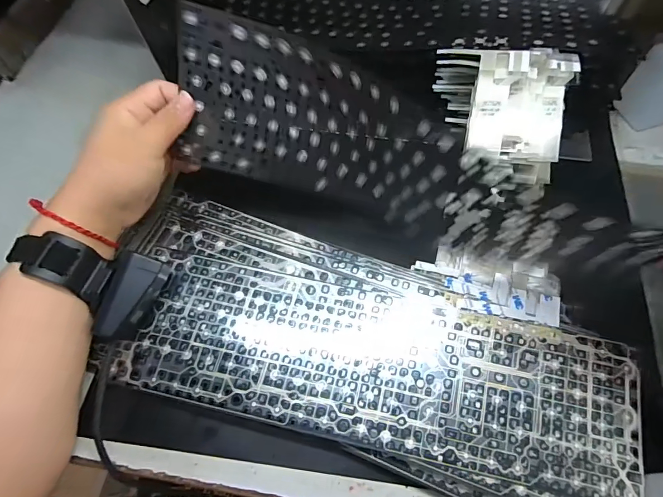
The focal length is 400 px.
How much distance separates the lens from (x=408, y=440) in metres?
0.29

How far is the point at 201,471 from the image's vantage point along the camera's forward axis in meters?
0.31

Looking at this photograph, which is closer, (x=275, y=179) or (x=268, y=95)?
(x=268, y=95)

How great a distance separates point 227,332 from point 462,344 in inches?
7.71

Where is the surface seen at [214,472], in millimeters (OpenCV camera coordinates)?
(-90, 175, 312)

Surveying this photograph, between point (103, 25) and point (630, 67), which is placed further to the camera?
point (103, 25)

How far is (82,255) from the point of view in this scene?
326 millimetres

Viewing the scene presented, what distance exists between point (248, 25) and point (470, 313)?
29.1 centimetres

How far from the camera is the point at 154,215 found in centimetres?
42.9

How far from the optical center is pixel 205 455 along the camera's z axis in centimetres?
31.7

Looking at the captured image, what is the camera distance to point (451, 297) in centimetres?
33.6

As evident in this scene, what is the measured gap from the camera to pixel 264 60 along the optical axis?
328mm

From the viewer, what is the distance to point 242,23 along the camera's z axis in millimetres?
325

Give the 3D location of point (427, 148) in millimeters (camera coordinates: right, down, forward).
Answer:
(64, -66, 262)

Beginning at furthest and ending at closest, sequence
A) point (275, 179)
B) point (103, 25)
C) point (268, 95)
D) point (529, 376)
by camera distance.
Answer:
point (103, 25)
point (275, 179)
point (268, 95)
point (529, 376)

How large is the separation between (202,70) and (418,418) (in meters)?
0.33

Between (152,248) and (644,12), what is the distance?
2.266 ft

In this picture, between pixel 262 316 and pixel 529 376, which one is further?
pixel 262 316

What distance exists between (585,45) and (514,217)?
23.3 centimetres

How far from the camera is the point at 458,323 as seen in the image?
0.33 meters

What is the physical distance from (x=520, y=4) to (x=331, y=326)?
1.319 ft

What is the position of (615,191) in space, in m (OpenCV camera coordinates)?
(0.316, -0.063, 0.418)

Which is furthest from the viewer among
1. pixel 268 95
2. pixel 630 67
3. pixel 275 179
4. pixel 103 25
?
pixel 103 25
